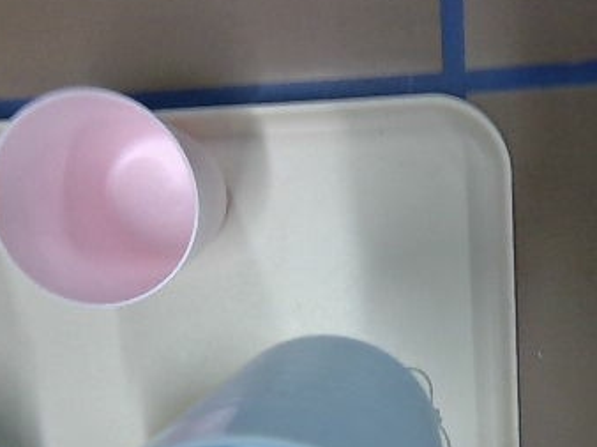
Tell me the distance between the camera and the pink cup. (Unit: inches) Just the number. -> 14.4
What would you say the width of the pink cup is (inches)? Just the number. -> 3.8
